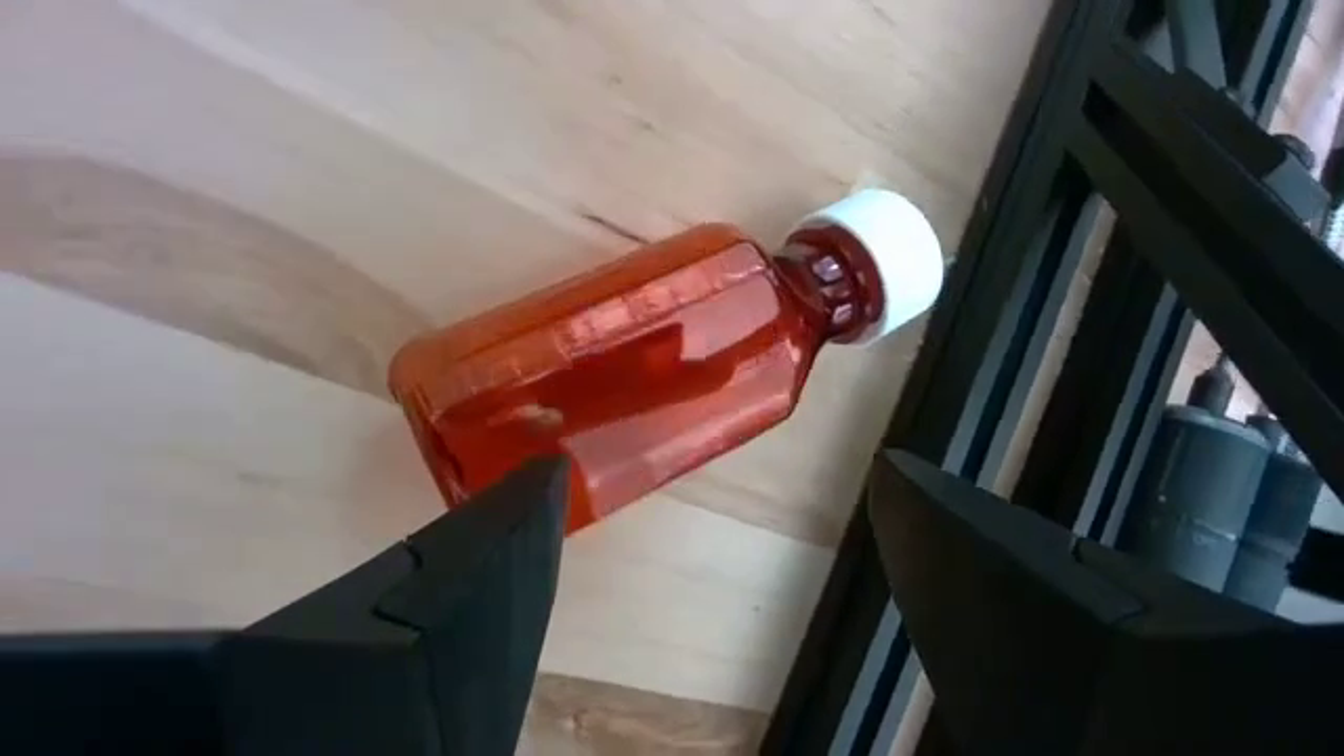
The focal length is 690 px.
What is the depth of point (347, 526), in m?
0.13
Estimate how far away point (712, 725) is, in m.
0.18
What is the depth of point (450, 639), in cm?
6.2
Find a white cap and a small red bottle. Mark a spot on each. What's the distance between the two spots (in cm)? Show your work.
White cap: at (874, 213), depth ≈ 14.5 cm
Small red bottle: at (637, 368), depth ≈ 12.5 cm
Offset in the image plane ≈ 5.9 cm
Depth offset = 14.5 - 12.5 = 2.0 cm
Total distance = √(offset in the image plane² + depth offset²) = √(5.9² + 2.0²) = 6.2 cm
